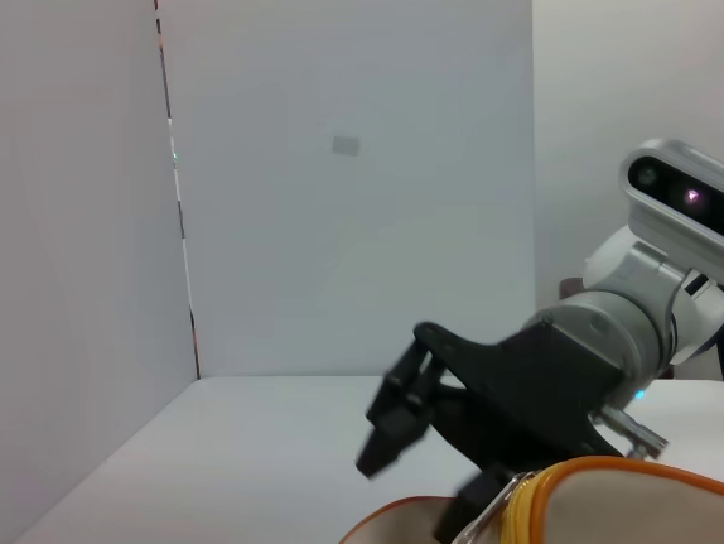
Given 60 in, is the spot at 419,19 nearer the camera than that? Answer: yep
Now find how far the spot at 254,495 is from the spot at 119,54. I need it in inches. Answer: 17.3 in or so.
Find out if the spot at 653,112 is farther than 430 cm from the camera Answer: nope
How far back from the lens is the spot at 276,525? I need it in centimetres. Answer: It's about 56.5 cm away.
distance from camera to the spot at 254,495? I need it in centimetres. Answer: Somewhere near 61.4 cm.
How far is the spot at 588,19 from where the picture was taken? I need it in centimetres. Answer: 230.8 cm from the camera.
